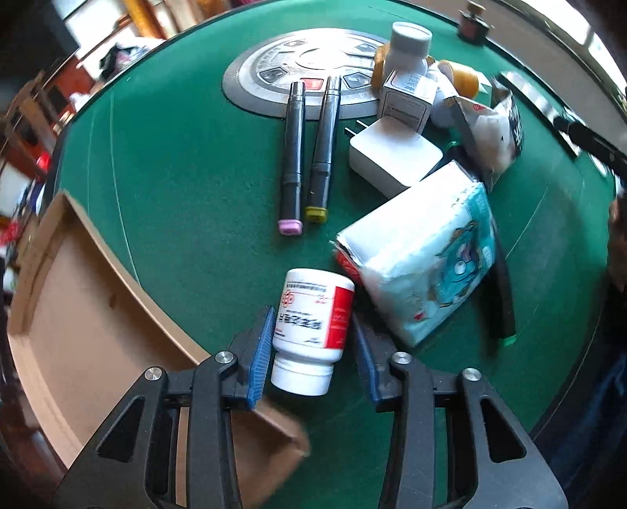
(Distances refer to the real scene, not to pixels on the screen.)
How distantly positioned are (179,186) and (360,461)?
0.219 meters

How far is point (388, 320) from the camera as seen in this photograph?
98 millimetres

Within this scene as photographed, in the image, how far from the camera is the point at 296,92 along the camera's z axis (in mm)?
159

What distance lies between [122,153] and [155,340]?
0.675ft

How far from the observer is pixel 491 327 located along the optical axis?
11.2cm

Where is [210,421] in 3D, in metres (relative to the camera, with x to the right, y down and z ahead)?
(-0.026, 0.042, 0.048)

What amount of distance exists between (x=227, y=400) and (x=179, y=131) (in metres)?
0.220

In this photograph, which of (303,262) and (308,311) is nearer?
(308,311)

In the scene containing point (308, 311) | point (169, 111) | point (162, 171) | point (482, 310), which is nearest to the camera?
point (308, 311)

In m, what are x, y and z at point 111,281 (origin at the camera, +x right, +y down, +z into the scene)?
(-0.145, 0.018, 0.132)

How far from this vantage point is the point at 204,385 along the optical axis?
60 millimetres

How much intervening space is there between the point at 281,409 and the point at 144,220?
0.162 meters

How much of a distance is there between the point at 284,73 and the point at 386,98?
0.405 feet

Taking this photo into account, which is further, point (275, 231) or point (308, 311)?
point (275, 231)

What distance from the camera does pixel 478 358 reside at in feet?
0.353

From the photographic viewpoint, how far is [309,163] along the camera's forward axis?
151 mm

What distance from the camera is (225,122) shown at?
0.174 m

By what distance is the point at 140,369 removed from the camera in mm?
114

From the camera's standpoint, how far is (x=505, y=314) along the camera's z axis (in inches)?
4.11

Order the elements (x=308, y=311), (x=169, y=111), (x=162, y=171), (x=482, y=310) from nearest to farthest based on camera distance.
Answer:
(x=308, y=311)
(x=482, y=310)
(x=162, y=171)
(x=169, y=111)

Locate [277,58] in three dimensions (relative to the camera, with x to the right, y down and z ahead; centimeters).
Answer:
(-3.7, -22.1, 20.0)

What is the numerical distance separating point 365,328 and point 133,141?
27.8cm
